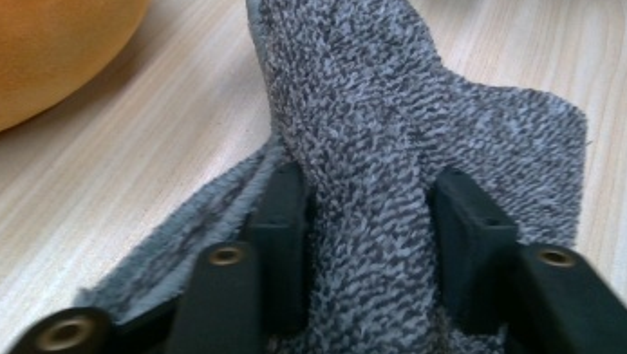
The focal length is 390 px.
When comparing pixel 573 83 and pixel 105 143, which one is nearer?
pixel 105 143

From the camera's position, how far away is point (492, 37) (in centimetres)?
16.8

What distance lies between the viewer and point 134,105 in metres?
0.14

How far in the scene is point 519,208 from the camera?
0.348ft

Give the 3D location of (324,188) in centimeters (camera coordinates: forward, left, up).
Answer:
(9.1, -0.3, -0.3)

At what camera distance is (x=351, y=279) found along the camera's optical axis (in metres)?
0.08

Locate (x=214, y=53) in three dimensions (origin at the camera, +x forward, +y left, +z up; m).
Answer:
(0.157, 0.039, 0.049)

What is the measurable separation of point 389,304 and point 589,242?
3.64 inches

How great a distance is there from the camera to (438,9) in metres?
0.17

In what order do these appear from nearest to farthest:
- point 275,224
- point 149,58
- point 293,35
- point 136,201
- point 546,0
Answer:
point 275,224 < point 293,35 < point 136,201 < point 149,58 < point 546,0

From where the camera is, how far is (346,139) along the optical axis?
0.09 m

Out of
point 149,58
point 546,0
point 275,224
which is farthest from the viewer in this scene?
point 546,0

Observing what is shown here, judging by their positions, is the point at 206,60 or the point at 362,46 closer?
the point at 362,46

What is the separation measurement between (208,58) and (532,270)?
0.14 m

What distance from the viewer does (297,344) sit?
0.08 metres

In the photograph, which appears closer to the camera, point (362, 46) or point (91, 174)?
point (362, 46)

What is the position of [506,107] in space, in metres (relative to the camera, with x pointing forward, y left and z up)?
(0.124, -0.063, 0.023)

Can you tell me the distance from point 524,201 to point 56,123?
155mm

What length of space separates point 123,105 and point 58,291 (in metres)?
0.07

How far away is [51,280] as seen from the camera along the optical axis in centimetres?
11.6

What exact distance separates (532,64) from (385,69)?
0.09 m

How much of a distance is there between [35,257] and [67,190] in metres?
0.02

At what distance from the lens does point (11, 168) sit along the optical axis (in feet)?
0.43
